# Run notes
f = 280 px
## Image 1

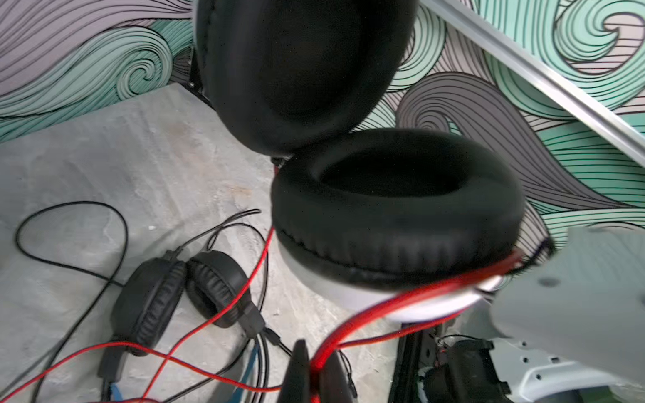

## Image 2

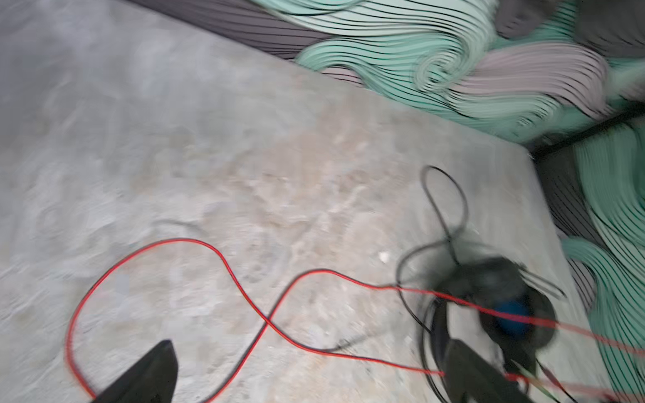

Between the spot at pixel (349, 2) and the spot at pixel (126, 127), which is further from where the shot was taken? the spot at pixel (349, 2)
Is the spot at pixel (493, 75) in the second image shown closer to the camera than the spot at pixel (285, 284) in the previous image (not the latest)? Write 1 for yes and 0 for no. 0
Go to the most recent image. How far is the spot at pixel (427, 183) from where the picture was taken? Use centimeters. 55.3 cm
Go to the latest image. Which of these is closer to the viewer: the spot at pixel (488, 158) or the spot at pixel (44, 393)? the spot at pixel (44, 393)
